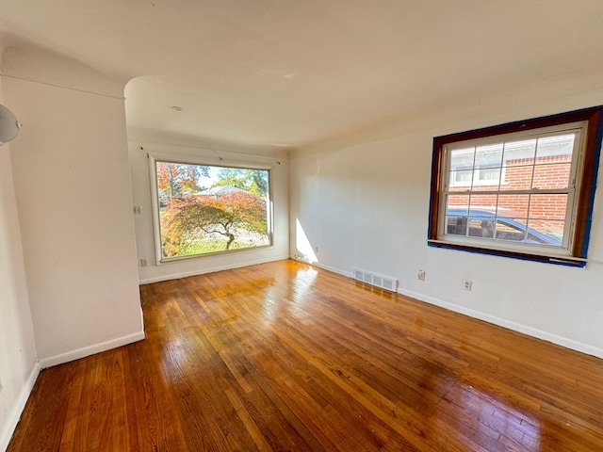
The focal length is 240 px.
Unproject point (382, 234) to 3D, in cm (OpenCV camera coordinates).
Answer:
(117, 13, 354)

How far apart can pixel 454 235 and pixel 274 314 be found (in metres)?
2.31

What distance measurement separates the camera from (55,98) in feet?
5.92

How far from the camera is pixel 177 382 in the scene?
5.71ft

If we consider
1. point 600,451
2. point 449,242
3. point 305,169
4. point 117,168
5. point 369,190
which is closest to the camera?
point 600,451

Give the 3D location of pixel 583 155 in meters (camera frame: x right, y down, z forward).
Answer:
(2.37, -0.59, 2.06)

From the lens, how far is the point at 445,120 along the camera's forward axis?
2.80 meters

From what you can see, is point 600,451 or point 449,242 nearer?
point 600,451

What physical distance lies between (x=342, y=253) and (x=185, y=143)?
314cm

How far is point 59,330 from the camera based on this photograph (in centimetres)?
193

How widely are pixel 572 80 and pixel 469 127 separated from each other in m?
0.76

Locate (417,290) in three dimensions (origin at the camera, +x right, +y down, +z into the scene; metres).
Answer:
(1.51, 0.84, 3.18)

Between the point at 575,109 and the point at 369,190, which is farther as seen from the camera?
the point at 369,190

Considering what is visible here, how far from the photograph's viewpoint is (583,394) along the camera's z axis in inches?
65.1

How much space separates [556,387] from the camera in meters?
1.71

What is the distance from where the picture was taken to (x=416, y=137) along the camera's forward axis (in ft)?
10.0

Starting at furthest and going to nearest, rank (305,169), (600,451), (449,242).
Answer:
(305,169), (449,242), (600,451)

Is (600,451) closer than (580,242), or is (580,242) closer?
(600,451)

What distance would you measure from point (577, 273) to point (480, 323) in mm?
914

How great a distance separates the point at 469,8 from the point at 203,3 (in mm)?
1412

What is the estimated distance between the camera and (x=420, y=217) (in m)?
3.10

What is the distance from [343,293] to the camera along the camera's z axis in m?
3.38

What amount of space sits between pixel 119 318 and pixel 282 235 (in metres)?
3.39
